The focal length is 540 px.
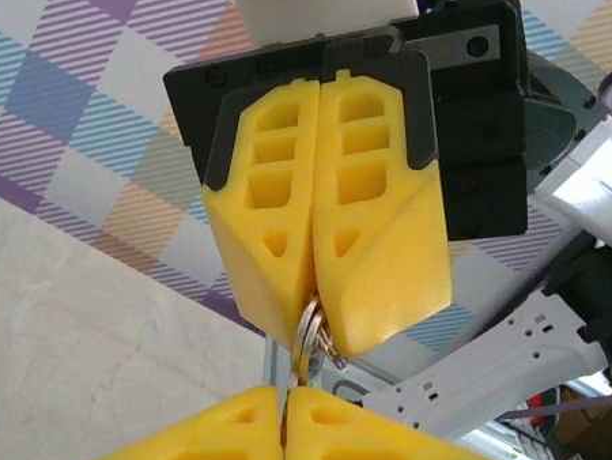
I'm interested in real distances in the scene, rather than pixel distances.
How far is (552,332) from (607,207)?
0.469 feet

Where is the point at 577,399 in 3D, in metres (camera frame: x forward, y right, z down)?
(0.450, 0.222, 0.139)

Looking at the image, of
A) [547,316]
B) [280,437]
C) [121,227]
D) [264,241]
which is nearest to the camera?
[280,437]

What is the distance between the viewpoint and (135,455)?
68 mm

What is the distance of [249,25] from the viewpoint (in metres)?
0.15

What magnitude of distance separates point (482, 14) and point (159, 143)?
577 millimetres

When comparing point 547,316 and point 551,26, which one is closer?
point 547,316

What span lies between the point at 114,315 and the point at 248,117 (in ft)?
1.74

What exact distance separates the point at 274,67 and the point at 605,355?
0.36m

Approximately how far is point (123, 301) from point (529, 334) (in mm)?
440

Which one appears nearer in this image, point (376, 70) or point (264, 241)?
point (264, 241)

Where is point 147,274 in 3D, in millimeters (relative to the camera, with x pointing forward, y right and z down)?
(760, -229, 64)

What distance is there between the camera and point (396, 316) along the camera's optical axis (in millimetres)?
103

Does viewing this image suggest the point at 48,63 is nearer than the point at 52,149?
Yes

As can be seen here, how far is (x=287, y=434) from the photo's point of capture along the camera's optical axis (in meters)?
0.07

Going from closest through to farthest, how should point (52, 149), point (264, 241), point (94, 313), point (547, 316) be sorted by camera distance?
point (264, 241) → point (547, 316) → point (94, 313) → point (52, 149)

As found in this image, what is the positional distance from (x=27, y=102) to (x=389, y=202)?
66.9 centimetres

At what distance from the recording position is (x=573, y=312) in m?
0.42

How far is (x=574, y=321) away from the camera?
413 mm

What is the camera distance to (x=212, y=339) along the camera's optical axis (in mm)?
672

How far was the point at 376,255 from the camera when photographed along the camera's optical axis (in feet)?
0.32

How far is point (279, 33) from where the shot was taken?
0.16 meters

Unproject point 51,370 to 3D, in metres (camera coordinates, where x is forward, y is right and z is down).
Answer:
(0.498, -0.243, 0.134)
